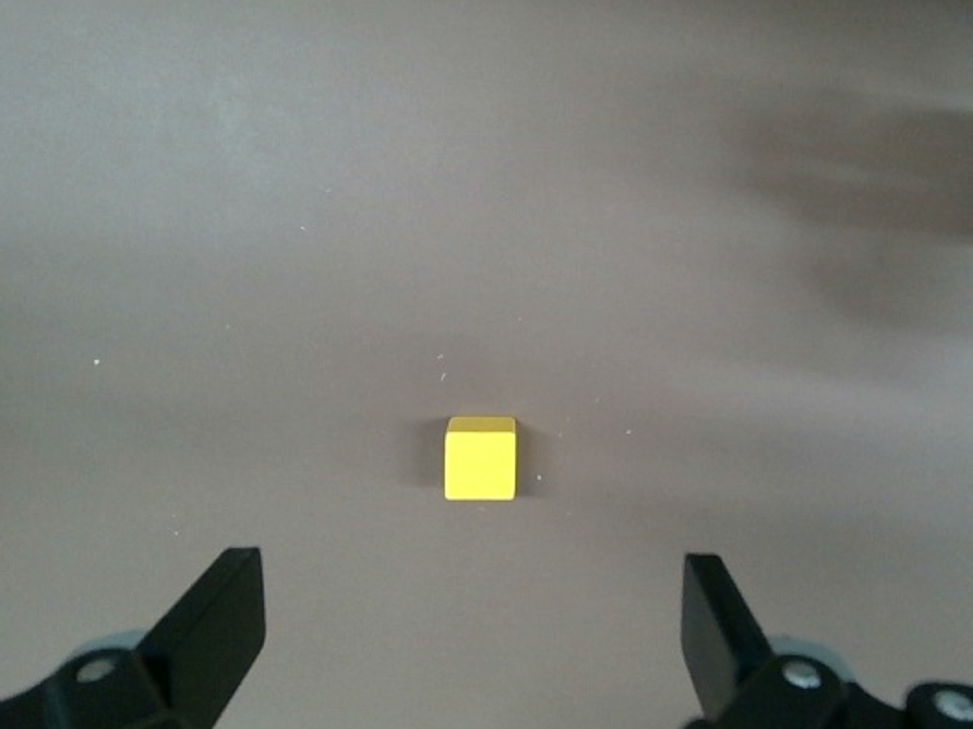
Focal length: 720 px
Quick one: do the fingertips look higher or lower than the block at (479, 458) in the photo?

Lower

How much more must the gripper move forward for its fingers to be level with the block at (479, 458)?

Roughly 33.1 centimetres

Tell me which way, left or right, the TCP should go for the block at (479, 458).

Left

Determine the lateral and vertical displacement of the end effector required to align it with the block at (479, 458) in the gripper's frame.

Left 2.0 centimetres, down 8.3 centimetres

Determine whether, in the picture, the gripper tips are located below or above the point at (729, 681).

Above

